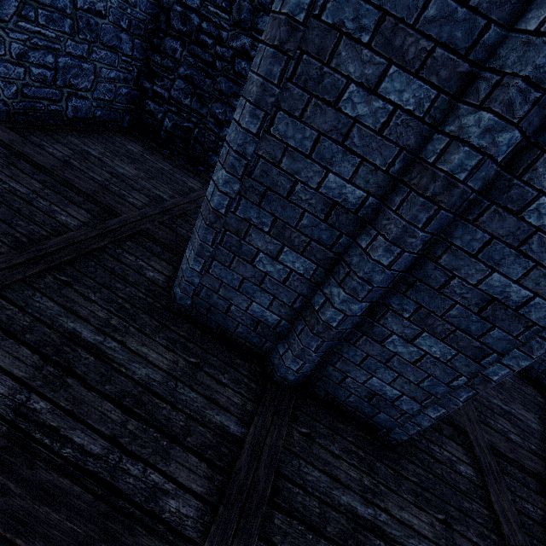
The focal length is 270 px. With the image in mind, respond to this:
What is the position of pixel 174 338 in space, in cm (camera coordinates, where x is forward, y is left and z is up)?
(297, 107, -71)

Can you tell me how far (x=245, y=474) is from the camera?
2.25m

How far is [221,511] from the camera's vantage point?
2.00m

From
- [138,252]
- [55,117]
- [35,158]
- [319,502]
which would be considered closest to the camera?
[319,502]

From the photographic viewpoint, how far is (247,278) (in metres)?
2.82

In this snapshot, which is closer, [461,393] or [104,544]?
[104,544]

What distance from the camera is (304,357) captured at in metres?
2.81

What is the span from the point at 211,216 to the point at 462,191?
6.66 ft

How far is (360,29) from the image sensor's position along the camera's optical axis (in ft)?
5.74

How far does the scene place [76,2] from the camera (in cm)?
465

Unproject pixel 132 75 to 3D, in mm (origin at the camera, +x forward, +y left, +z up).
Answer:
(6391, 3285, 4623)

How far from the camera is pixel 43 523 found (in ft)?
5.22

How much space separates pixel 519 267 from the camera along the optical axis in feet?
6.76

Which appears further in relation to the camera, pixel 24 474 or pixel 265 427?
pixel 265 427

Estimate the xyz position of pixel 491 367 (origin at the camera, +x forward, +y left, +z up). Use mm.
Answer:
(2453, -1966, -847)

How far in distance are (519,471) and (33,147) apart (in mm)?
8818

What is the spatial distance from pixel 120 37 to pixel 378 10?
6385 mm

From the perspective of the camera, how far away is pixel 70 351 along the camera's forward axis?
7.84 ft

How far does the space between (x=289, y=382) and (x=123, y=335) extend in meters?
1.80

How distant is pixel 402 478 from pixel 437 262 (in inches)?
94.4

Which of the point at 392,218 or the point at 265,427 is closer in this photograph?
the point at 392,218

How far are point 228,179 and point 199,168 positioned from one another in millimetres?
5431

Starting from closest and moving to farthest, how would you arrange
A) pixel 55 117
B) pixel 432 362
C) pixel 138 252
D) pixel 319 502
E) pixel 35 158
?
1. pixel 319 502
2. pixel 432 362
3. pixel 138 252
4. pixel 35 158
5. pixel 55 117
